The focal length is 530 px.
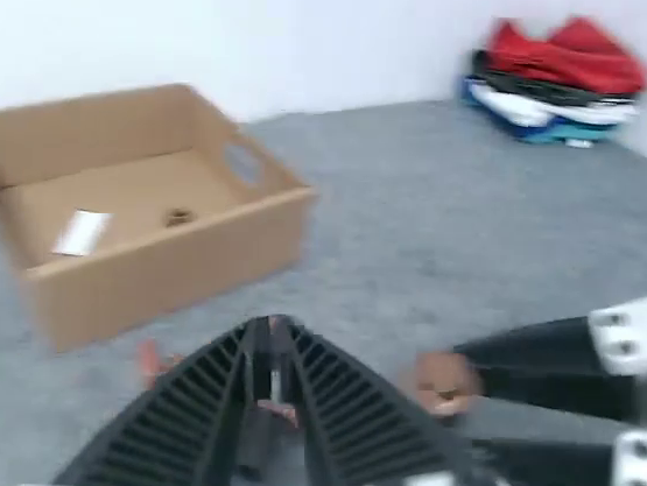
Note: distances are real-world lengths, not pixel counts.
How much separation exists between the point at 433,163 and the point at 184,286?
333 millimetres

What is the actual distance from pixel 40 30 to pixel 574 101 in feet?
1.854

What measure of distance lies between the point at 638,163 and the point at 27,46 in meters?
0.669

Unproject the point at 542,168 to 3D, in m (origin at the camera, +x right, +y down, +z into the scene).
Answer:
(0.246, -0.084, 0.605)

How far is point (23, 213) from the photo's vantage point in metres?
0.394

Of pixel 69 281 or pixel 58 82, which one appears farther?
pixel 58 82

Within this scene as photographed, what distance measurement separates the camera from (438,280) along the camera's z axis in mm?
423

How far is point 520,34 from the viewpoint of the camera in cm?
68.5

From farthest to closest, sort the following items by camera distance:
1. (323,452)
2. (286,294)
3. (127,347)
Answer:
1. (286,294)
2. (127,347)
3. (323,452)

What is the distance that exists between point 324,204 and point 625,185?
0.362 metres

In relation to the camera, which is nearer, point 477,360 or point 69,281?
point 477,360

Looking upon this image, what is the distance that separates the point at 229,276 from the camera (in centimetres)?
36.2

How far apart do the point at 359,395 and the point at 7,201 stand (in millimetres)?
398

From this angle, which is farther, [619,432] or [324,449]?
[619,432]

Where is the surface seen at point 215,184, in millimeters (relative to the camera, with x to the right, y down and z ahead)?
(-97, -52, 467)

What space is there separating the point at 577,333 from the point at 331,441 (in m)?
0.111

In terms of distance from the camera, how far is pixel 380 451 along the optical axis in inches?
3.40

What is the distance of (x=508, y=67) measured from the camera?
66.3 cm

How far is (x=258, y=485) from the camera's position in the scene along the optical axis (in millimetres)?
273

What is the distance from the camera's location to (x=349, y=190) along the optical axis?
1.645 ft

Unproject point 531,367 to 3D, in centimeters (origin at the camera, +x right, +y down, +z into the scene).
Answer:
(6.6, 4.0, 17.3)

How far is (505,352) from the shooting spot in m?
0.179

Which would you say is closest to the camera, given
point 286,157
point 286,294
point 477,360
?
point 477,360
